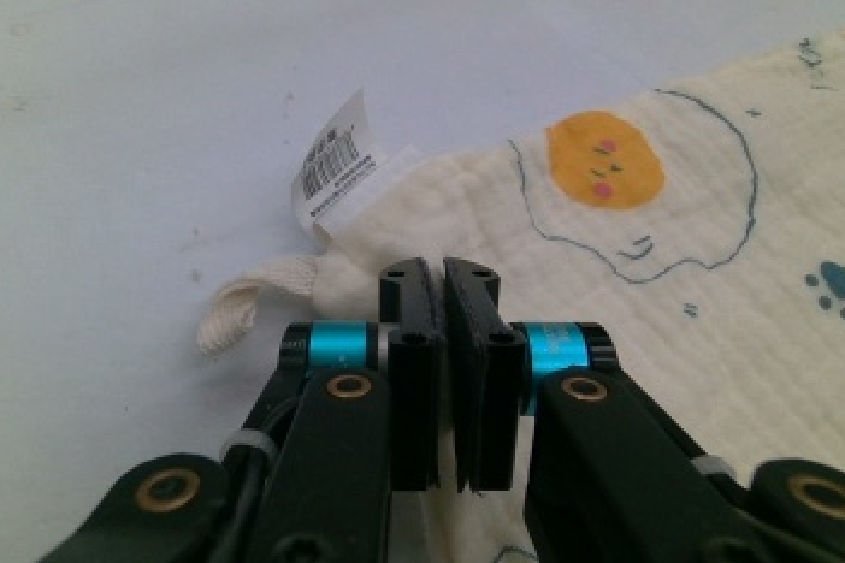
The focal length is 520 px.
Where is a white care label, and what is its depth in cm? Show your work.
Location: (345, 159)
Endpoints: (315, 142), (369, 203)
Size in pixels = sqrt((369 - 315)^2 + (203 - 142)^2) = 81 px
Real size ≈ 1.8 cm
Depth = focal length * real size / size in pixels = 520 * 1.8 / 81 = 11.6 cm
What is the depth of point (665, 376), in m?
0.12
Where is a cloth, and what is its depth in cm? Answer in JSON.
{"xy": [677, 220], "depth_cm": 14.3}
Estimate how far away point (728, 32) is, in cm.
19.2
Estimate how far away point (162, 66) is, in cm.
15.3
